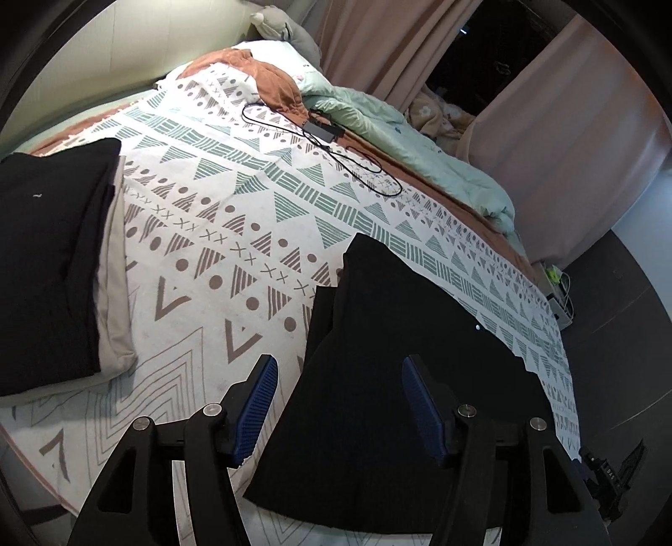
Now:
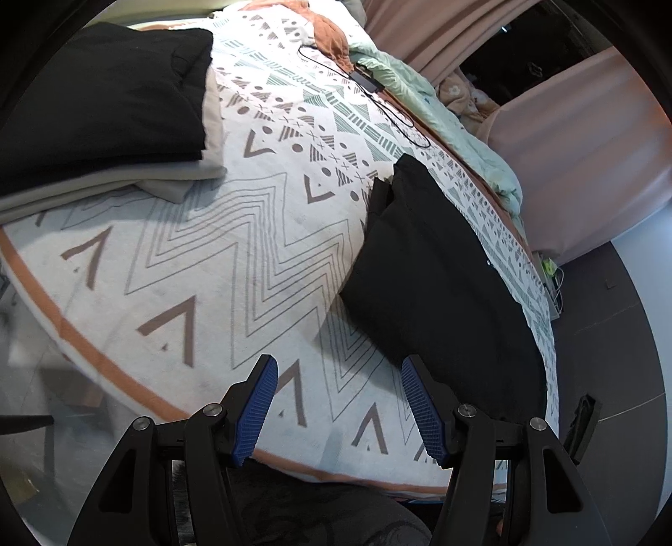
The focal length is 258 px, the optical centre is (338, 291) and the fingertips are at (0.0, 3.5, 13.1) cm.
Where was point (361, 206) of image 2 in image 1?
[299, 334]
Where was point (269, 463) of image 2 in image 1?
out of view
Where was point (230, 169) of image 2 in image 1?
[141, 347]
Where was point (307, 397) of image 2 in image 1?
out of view
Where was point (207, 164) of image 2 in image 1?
[107, 370]
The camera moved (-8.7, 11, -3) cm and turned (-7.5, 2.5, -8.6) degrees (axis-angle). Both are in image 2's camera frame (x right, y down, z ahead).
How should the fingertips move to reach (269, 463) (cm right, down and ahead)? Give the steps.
In image 1: out of view, so can't triangulate
Depth by eye: about 13.8 cm
Right of the camera: about -4.5 cm
Down from the camera: about 11.3 cm
Offset = (right, down, depth) - fingertips = (-4.5, 11.3, 13.8) - (0.0, 3.5, 13.1) = (-4.5, 7.8, 0.7) cm
Between the fingers? no
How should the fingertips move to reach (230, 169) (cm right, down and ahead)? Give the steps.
In image 1: (141, 347)
Lens distortion: too large to triangulate
Depth by eye: about 20.4 cm
Right of the camera: about -9.9 cm
Down from the camera: about -11.3 cm
Offset = (right, down, depth) - fingertips = (-9.9, -11.3, 20.4) - (0.0, 3.5, 13.1) = (-9.9, -14.8, 7.3) cm
Between the fingers? no
